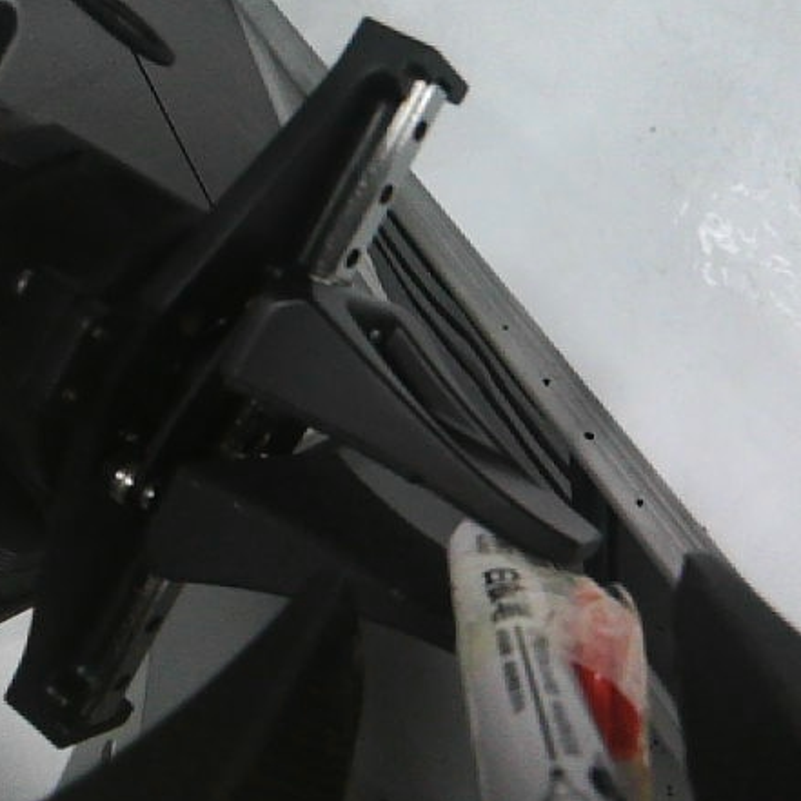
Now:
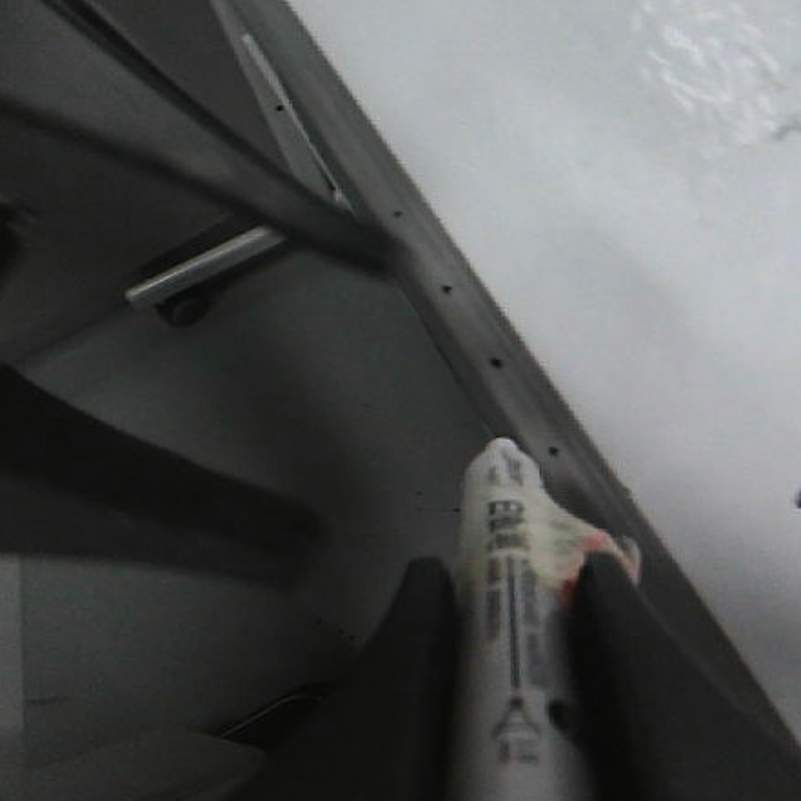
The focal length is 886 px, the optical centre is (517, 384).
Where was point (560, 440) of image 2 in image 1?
[644, 492]
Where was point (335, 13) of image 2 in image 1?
[455, 179]
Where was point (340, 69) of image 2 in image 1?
[458, 220]
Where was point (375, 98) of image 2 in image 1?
[486, 239]
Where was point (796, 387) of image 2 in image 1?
out of view
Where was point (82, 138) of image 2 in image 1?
moved
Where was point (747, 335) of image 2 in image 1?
[799, 386]
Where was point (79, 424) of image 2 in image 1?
moved
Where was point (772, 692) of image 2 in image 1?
out of view
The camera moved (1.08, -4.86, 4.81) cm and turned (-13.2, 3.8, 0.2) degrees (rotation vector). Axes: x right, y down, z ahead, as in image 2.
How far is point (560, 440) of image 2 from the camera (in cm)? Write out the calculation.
In image 1: (644, 492)
Lens distortion: small
With the camera's turn undone = (644, 492) rotated by (13.2, -3.8, -0.2) degrees = (584, 287)
Disparity in y = 287 - 440 = -153 px
Pixels from centre = 287 - 384 = -97 px
Depth = (focal length * move down - pixels from centre * move ahead) / disparity = (886 * (-4.86) - (-97) * 4.81) / (-153) = (-4305.96 - (-466.57)) / (-153) = -3839.39 / (-153) = 25.1 cm
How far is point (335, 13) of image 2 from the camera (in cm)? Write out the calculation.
In image 1: (455, 179)
Lens distortion: small
With the camera's turn undone = (455, 179) rotated by (13.2, -3.8, -0.2) degrees = (386, -55)
Disparity in y = -55 - 13 = -68 px
Pixels from centre = -55 - 384 = -439 px
Depth = (focal length * move down - pixels from centre * move ahead) / disparity = (886 * (-4.86) - (-439) * 4.81) / (-68) = (-4305.96 - (-2111.59)) / (-68) = -2194.37 / (-68) = 32.3 cm
